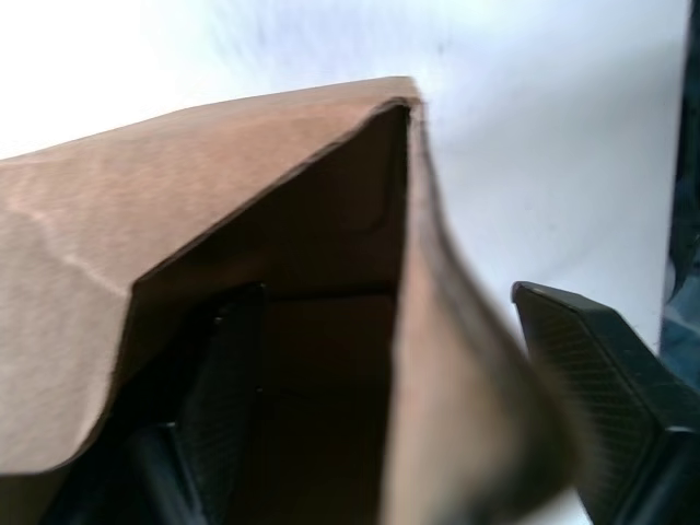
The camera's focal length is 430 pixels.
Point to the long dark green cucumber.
Not in this picture.
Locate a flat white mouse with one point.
Flat white mouse not visible.
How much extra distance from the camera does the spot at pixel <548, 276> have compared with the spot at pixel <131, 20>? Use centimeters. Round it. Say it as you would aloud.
Five centimetres.
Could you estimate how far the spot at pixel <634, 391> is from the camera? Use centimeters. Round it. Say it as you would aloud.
Six centimetres.
